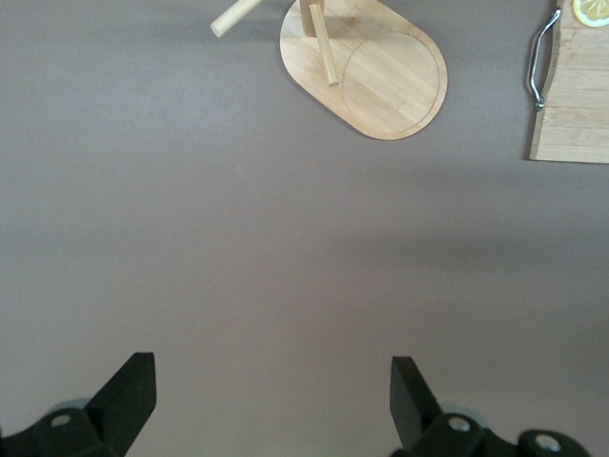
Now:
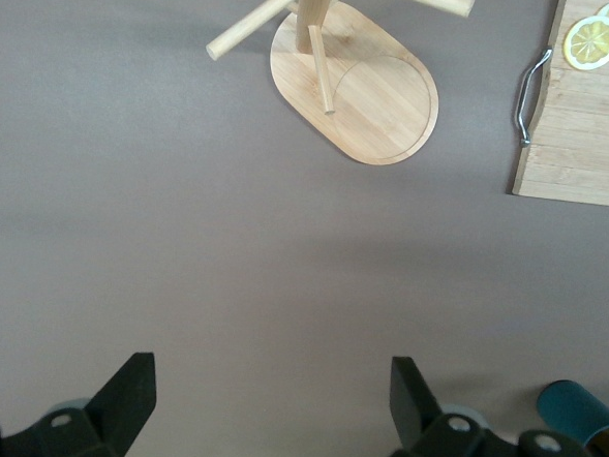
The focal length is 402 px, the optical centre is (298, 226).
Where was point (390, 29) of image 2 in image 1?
[394, 6]
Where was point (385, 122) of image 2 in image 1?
[395, 97]
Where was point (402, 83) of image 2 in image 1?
[409, 57]
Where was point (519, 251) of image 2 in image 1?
[541, 217]
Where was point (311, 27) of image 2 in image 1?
[312, 6]
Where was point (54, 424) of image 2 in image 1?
on the gripper
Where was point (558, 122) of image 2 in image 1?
[573, 82]
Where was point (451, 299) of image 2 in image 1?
[474, 269]
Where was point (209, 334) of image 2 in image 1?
[239, 314]
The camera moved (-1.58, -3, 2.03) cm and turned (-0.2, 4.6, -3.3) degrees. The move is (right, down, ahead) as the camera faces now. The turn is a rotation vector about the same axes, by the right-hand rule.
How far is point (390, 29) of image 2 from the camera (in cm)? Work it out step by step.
In image 1: (394, 6)
Lens distortion: small
With the camera's turn undone = (394, 6) rotated by (0.2, -4.6, 3.3) degrees = (373, 13)
Shift in x = 373 - 390 = -17 px
Pixels from centre = 373 - 298 = 75 px
Depth = (focal length · move right - pixels from centre · move ahead) / shift = (402 · (-1.58) - 75 · 2.03) / (-17) = (-635.16 - 152.25) / (-17) = -787.41 / (-17) = 46.3 cm
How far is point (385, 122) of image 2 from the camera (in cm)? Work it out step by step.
In image 1: (395, 97)
Lens distortion: small
With the camera's turn undone = (395, 97) rotated by (0.2, -4.6, 3.3) degrees = (369, 102)
Shift in y = 102 - 122 = -20 px
Pixels from centre = 102 - 226 = -124 px
Depth = (focal length · move down - pixels from centre · move ahead) / shift = (402 · (-3) - (-124) · 2.03) / (-20) = (-1206 - (-251.72)) / (-20) = -954.28 / (-20) = 47.7 cm
